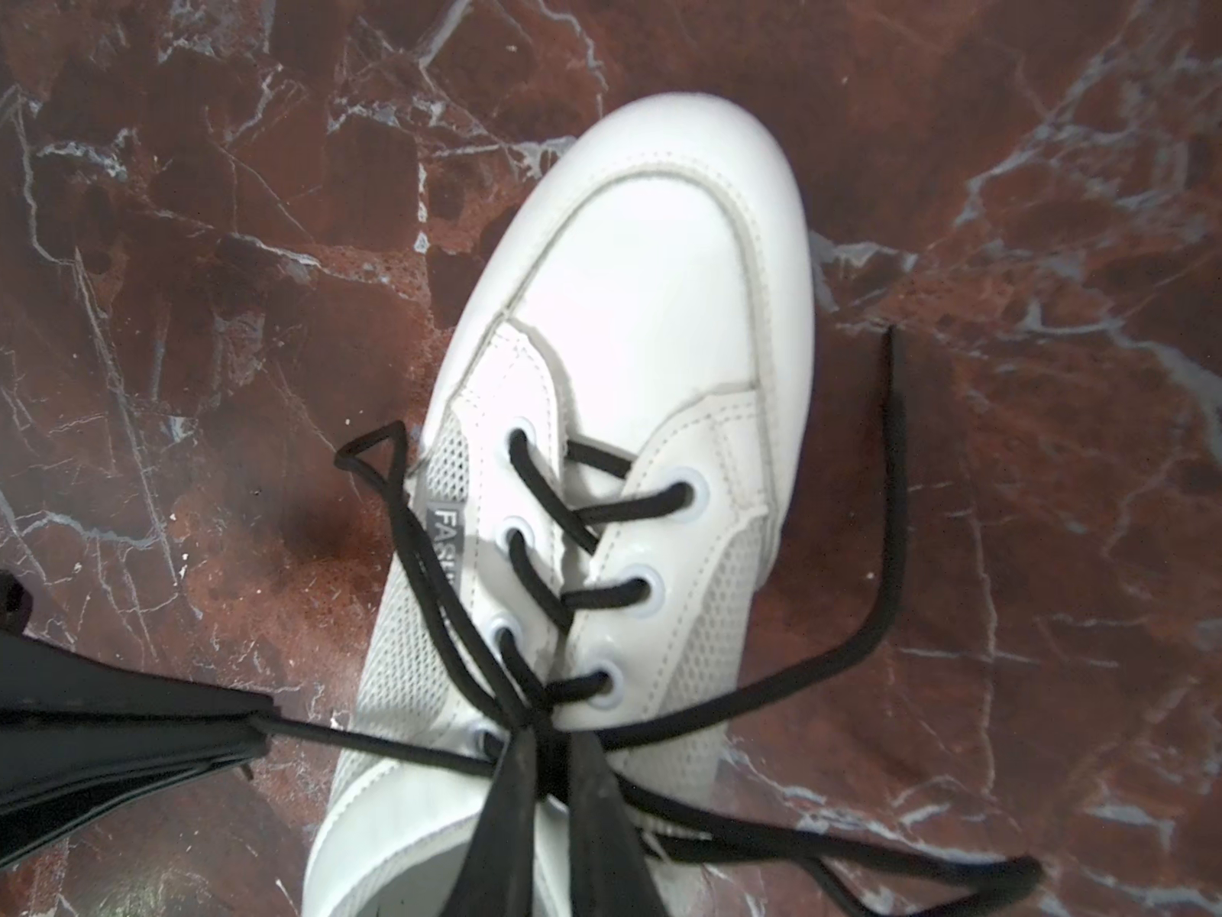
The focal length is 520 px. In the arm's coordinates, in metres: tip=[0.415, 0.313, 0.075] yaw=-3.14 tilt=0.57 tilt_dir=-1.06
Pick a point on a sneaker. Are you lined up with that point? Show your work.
Sneaker: at (623, 377)
Where the gripper would land: (604, 646)
Error right in the picture: about 0.013 m
Error up in the picture: about 0.067 m
Picture right, in the arm's axes = (cos(yaw), sin(yaw)) = (cos(-3.14), sin(-3.14)) = (-1.000, -0.002)
Picture up, in the arm's axes = (-sin(yaw), cos(yaw)) = (0.002, -1.000)
Move = error right * picture right + error up * picture up = 0.013 * (-1.000, -0.002) + 0.067 * (0.002, -1.000) = (-0.013, -0.067) m
Target = tip + move = (0.415, 0.313) + (-0.013, -0.067) = (0.402, 0.246) m
Distance to move = sqrt((-0.013)^2 + (-0.067)^2) = 0.068 m
Lined up (within 0.02 m)? 0.068 >= 0.02, so no
